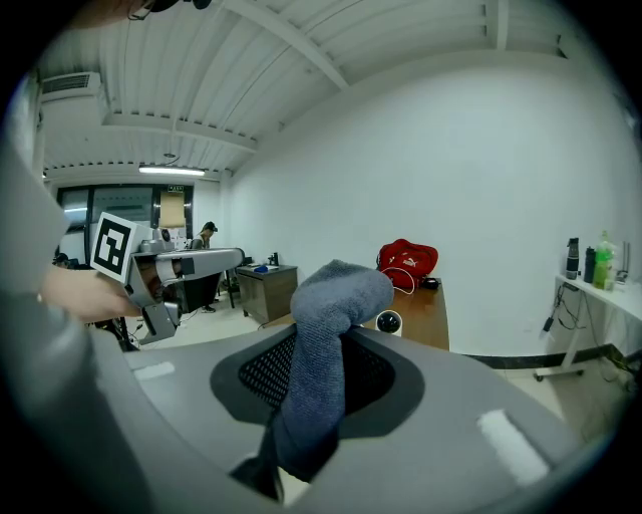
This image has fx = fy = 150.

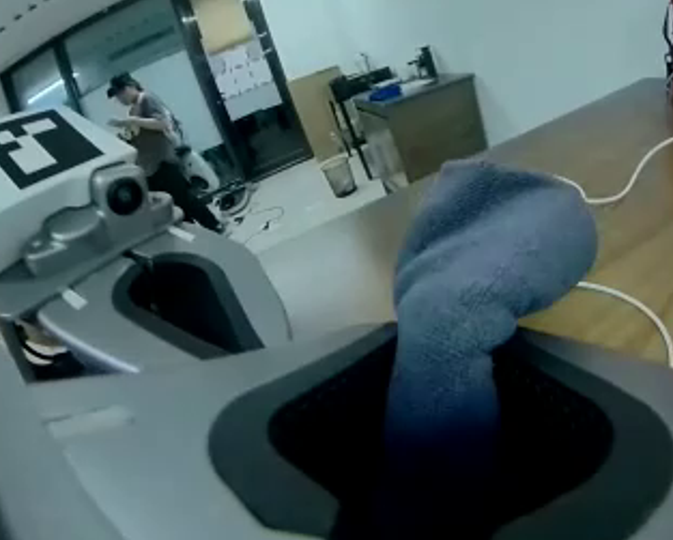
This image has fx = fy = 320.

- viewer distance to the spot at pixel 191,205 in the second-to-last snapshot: 9.6 ft
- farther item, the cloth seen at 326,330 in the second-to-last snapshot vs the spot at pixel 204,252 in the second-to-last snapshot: the spot at pixel 204,252 in the second-to-last snapshot
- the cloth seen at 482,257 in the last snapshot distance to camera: 0.3 ft
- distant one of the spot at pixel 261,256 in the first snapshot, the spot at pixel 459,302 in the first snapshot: the spot at pixel 261,256 in the first snapshot
